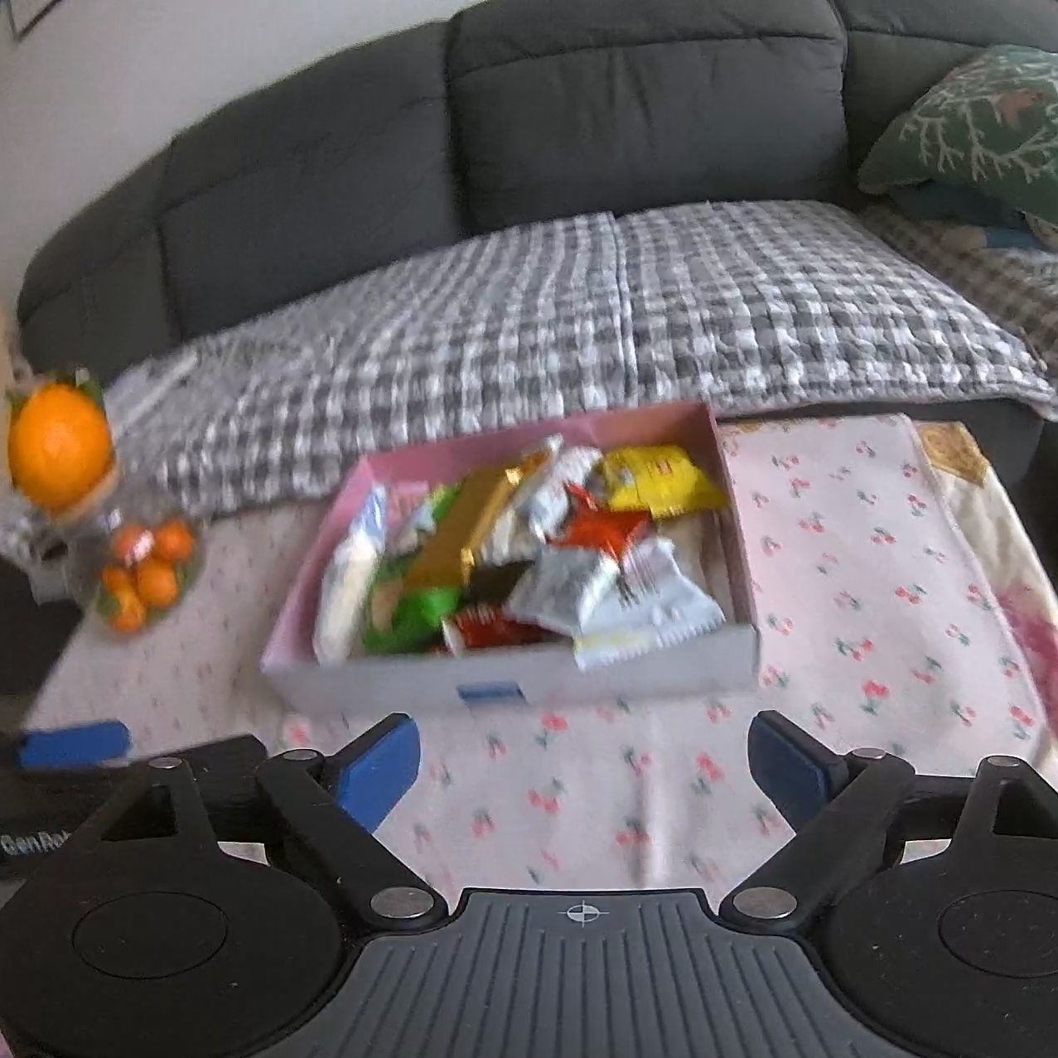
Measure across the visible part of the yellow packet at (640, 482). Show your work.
True size ≈ 5.6 cm
Edges: (606, 488), (703, 474)
Size in pixels = √((703 − 606)² + (488 − 474)²) = 98 px
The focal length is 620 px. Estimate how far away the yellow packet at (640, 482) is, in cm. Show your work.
Distance from the camera = focal length × true size / size in pixels = 620 × 5.6 / 98 = 35.4 cm
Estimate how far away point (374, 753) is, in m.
0.11
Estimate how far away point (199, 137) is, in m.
0.77
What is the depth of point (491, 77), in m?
0.69
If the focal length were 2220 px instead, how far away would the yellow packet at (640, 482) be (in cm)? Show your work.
Distance from the camera = focal length × true size / size in pixels = 2220 × 5.6 / 98 = 126.9 cm
